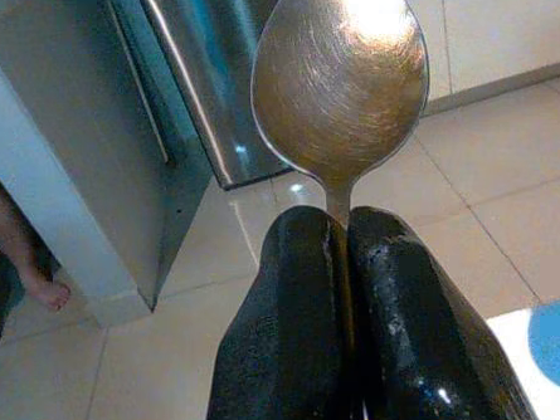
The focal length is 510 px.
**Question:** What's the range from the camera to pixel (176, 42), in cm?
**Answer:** It's about 126.8 centimeters away.

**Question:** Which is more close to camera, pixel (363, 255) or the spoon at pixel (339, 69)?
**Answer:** Pixel (363, 255) is the nearer one.

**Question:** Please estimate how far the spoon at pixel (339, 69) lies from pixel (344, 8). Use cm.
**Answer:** My estimate is 1.7 centimeters.

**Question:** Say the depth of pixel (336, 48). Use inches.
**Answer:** 4.8 inches.

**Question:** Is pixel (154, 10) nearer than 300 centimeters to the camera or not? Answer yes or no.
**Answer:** yes

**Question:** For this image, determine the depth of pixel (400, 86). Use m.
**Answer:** Somewhere near 0.119 meters.

